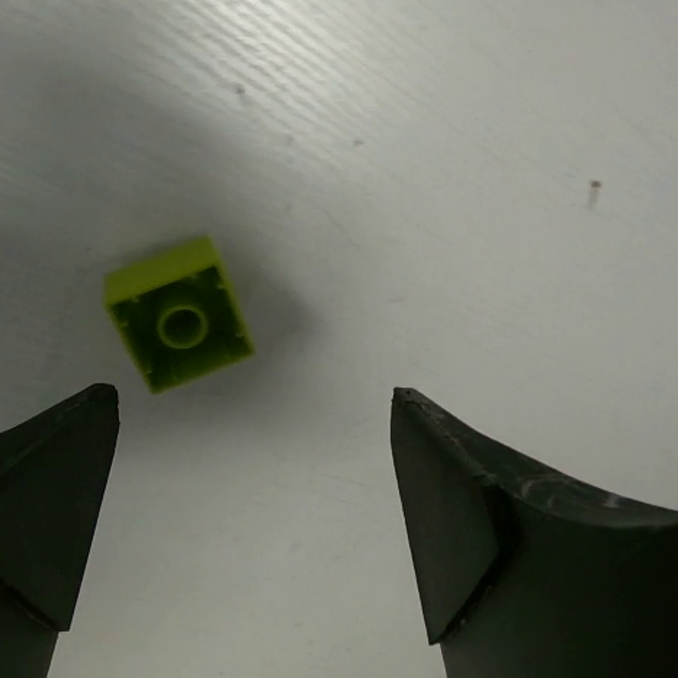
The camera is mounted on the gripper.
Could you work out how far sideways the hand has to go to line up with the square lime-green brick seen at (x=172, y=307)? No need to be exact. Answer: 2 cm left
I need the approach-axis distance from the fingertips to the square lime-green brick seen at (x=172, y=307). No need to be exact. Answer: 2 cm
